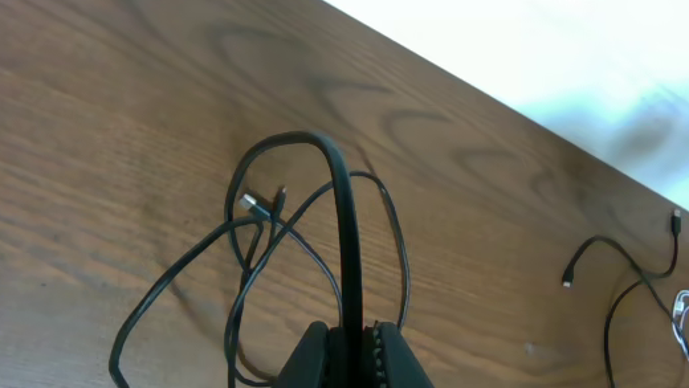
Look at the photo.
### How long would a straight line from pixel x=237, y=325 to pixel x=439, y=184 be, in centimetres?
Going straight from pixel x=237, y=325 to pixel x=439, y=184 covers 27.5 centimetres.

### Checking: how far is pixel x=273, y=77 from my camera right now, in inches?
Seen from the camera, pixel x=273, y=77 lies at a depth of 17.3 inches.

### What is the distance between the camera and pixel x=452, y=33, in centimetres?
The depth of pixel x=452, y=33 is 48.8 centimetres.

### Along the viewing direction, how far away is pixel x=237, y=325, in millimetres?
In camera coordinates, pixel x=237, y=325 has a depth of 378 millimetres.

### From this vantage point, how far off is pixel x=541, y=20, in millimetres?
From the lens, pixel x=541, y=20 is about 440 millimetres away.

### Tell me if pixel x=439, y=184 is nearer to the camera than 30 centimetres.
No.

